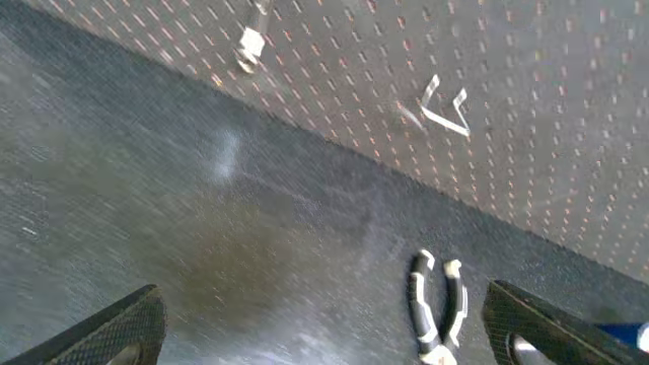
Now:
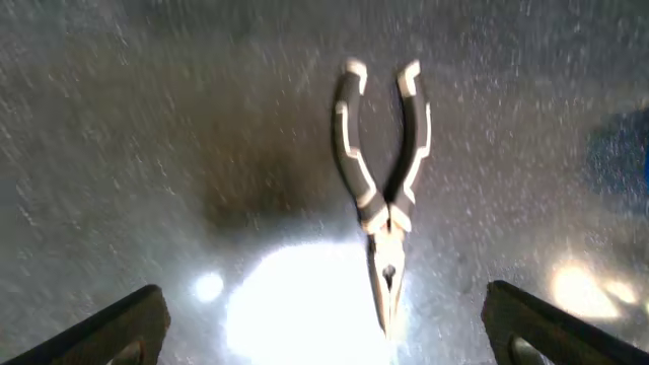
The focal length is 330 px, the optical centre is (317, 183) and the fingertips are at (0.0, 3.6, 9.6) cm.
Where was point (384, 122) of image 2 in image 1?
[437, 290]
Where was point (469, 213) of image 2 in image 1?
out of view
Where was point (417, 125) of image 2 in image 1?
[457, 295]
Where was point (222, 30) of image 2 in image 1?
[355, 214]
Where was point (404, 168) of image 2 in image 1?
[449, 322]
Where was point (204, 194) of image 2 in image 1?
[327, 310]
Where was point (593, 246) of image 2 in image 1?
out of view
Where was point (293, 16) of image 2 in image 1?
[393, 218]
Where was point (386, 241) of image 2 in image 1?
out of view
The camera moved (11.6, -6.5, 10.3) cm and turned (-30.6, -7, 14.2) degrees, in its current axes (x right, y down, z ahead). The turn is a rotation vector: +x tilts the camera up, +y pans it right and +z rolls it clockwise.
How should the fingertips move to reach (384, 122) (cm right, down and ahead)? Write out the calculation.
In image 1: (437, 290)
Lens distortion: small
With the camera's turn undone = (437, 290) rotated by (30.6, 7, -14.2) degrees = (487, 71)
Parallax in x = 487 - 384 = 103 px
Pixels from centre = 487 - 317 = 170 px
Depth = (focal length * move right - pixels from centre * move ahead) / parallax = (330 * 11.6 - 170 * 10.3) / 103 = (3828 - 1751) / 103 = 2077 / 103 = 20.2 cm
Right of the camera = (x - centre x) * depth / focal length = (384 - 317) * 20.2 / 330 = 4.1 cm
Down from the camera = (y - centre y) * depth / focal length = (122 - 183) * 20.2 / 330 = -3.7 cm
Offset = (right, down, depth) - fingertips = (4.1, -3.7, 20.2) - (0.0, 3.6, 9.6) = (4.1, -7.3, 10.6) cm
Would closing now pinch that exact spot? no
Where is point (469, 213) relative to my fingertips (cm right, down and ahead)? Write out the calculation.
In image 1: out of view, so can't triangulate
Depth ≈ 21.4 cm
Right of the camera = (x - centre x) * depth / focal length = (469 - 317) * 21.4 / 330 = 9.9 cm
Down from the camera = (y - centre y) * depth / focal length = (213 - 183) * 21.4 / 330 = 1.9 cm
Offset = (right, down, depth) - fingertips = (9.9, 1.9, 21.4) - (0.0, 3.6, 9.6) = (9.9, -1.7, 11.8) cm
Would closing now pinch that exact spot? no
